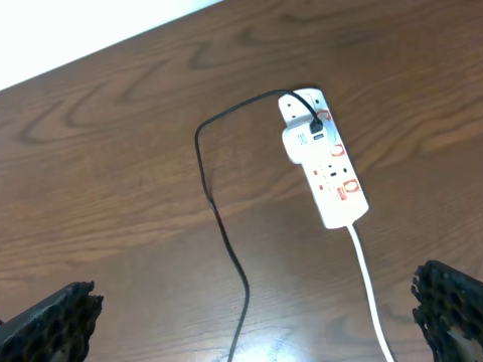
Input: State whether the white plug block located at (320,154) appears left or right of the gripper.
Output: right
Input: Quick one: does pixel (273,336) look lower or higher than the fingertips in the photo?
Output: lower
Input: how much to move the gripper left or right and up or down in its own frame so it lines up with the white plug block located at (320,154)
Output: right: 4.2 inches / down: 3.4 inches
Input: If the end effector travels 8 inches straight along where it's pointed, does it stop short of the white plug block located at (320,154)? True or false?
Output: true
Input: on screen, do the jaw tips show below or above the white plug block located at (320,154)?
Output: below
